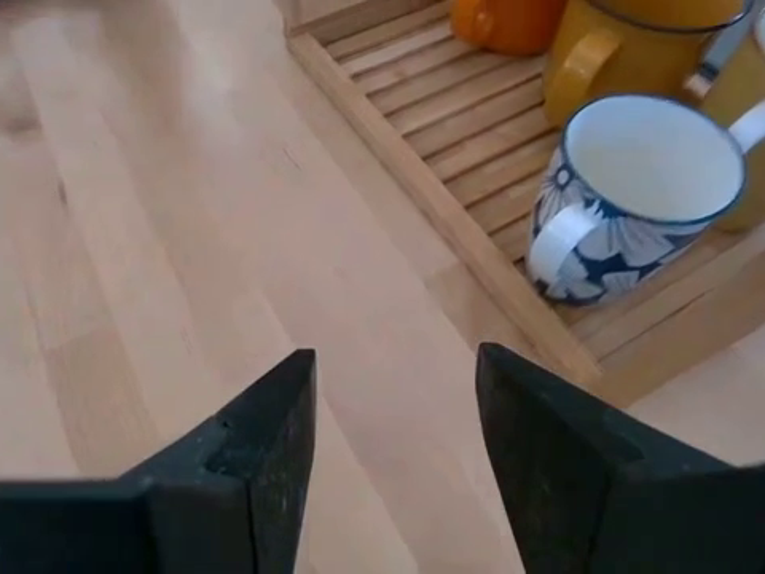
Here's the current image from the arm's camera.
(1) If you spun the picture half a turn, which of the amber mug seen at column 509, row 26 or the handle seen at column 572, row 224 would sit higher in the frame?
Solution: the handle
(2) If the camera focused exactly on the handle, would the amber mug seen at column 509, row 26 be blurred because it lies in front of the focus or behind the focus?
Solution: behind the focus
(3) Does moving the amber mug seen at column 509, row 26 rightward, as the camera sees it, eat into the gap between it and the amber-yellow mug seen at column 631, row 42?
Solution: yes
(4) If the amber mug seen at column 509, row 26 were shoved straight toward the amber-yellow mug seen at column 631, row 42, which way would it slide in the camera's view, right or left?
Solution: right
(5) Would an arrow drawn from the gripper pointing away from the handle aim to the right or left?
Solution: left
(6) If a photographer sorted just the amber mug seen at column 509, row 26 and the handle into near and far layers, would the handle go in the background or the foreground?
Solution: the foreground
